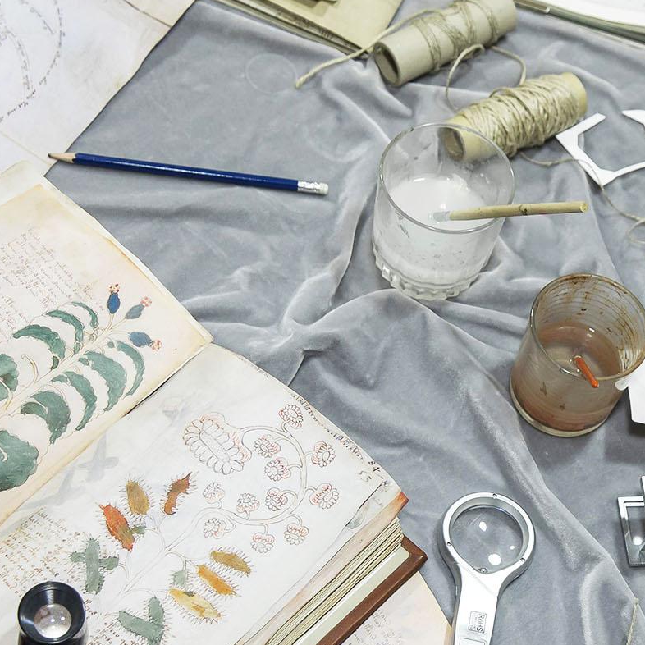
For the open manuscript book near (83, 473) and the point at (365, 313), which is farther from the camera? The point at (365, 313).
Estimate the camera's range to the blue pencil. (in cm) Approx. 84.4 centimeters.
The open manuscript book near (83, 473) and the blue pencil near (189, 172): distance (cm)? Approx. 23.5 centimeters.
Let me check the distance from the point at (438, 454) to the point at (600, 443). (in cm) Approx. 10.2 centimeters.
How far is the point at (365, 313) from the point at (436, 633) (cm)? Approx. 20.6 centimeters.
Depth reading at the point at (436, 633) (cm)? Approx. 74.2 centimeters.
So how far away from us is the point at (600, 443) in this picture (cm)? Approx. 82.8 centimeters.
